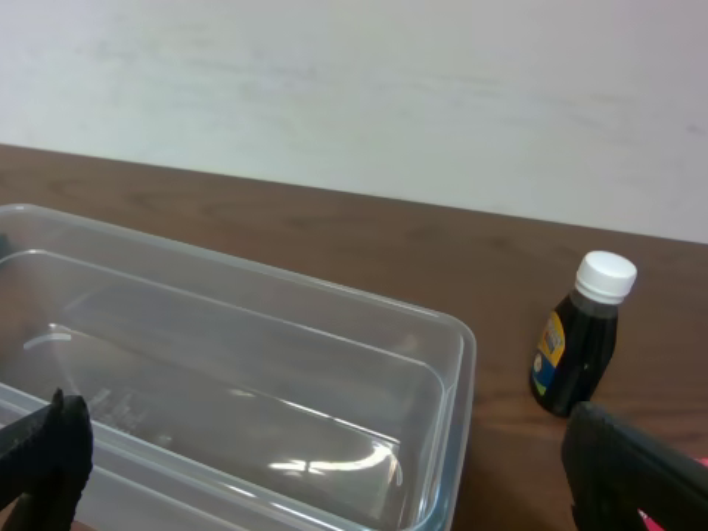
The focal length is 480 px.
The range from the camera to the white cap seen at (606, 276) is 285 millimeters.
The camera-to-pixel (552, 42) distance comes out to 492 millimeters.
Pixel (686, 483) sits 68 millimeters from the camera.
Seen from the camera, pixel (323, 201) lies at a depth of 575 millimeters.
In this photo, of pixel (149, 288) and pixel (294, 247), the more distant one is pixel (294, 247).
